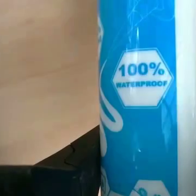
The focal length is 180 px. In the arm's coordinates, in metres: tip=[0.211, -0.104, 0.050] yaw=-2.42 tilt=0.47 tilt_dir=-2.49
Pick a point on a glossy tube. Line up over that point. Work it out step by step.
Glossy tube: at (146, 98)
Going straight down, the gripper lands at: (105, 99)
Gap right in the picture ≈ -0.018 m (as if seen from straight overhead; perspective puts the point's pixel right of the landing spot)
Gap up in the picture ≈ 0.036 m
Picture right, in the arm's axes = (cos(yaw), sin(yaw)) = (cos(-2.42), sin(-2.42)) = (-0.751, -0.661)
Picture up, in the arm's axes = (-sin(yaw), cos(yaw)) = (0.661, -0.751)
Move = gap right × picture right + gap up × picture up = -0.018 × (-0.751, -0.661) + 0.036 × (0.661, -0.751) = (0.037, -0.015) m
Target = tip + move = (0.211, -0.104) + (0.037, -0.015) = (0.248, -0.119) m
Length of the move = √(0.037² + (-0.015)²) = 0.040 m
Lined up already (within 0.02 m)? 0.040 ≥ 0.02, so no
